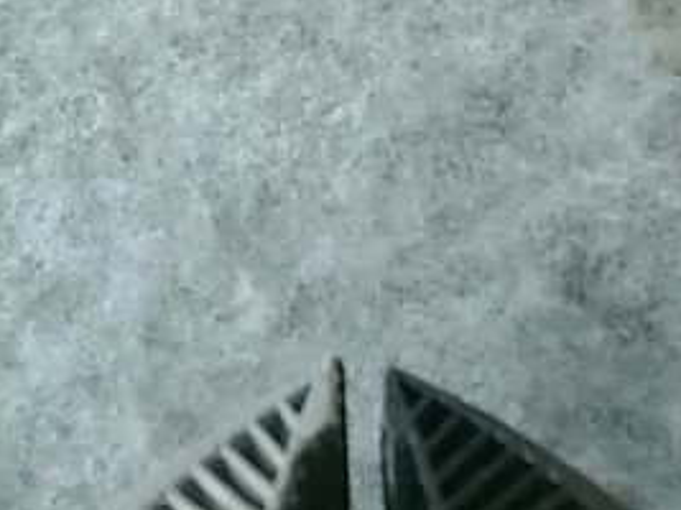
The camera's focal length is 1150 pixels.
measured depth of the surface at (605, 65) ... 0.169 meters.
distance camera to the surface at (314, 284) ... 0.173 meters.
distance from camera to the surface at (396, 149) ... 0.176 meters.
